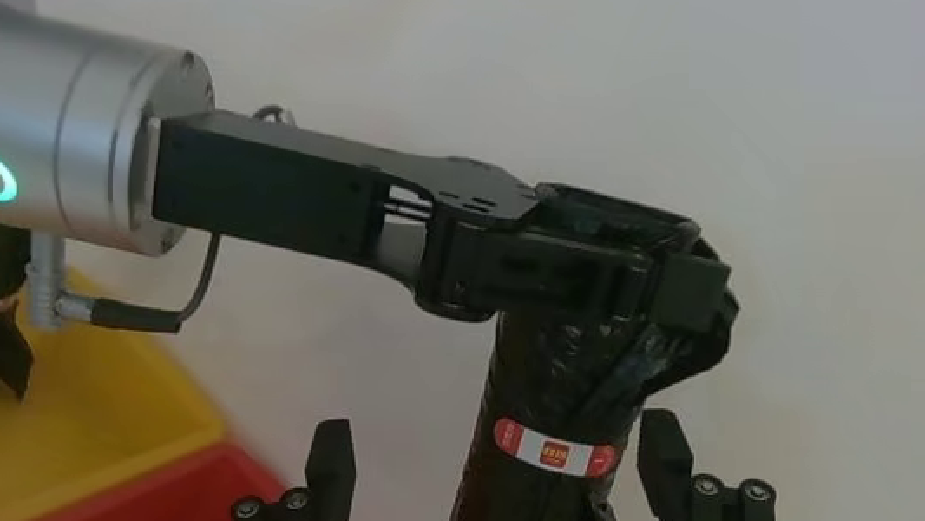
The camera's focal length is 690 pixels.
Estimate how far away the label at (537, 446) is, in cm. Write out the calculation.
True size: about 3.6 cm
Edge pixels: (493, 435), (613, 467)
Size in the image = sqrt((613 - 493)^2 + (467 - 435)^2) = 124 px
Depth = focal length * true size / size in the image = 690 * 3.6 / 124 = 20.0 cm
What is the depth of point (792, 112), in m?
0.27
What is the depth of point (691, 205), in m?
0.29
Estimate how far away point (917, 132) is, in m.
0.26
